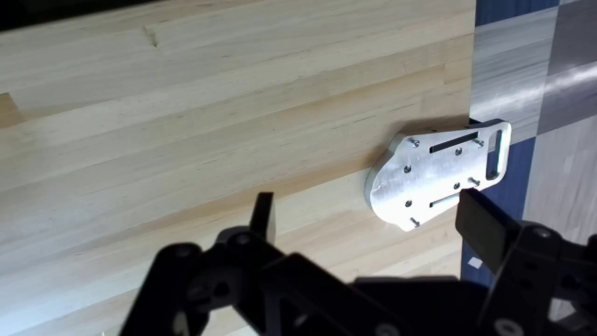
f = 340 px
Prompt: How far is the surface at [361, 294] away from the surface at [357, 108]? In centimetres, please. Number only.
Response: 43.1

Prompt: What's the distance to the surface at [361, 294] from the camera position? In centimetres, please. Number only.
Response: 8.2

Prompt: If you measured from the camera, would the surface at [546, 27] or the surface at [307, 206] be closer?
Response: surface at [307, 206]

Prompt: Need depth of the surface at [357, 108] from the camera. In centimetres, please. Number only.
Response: 49.1

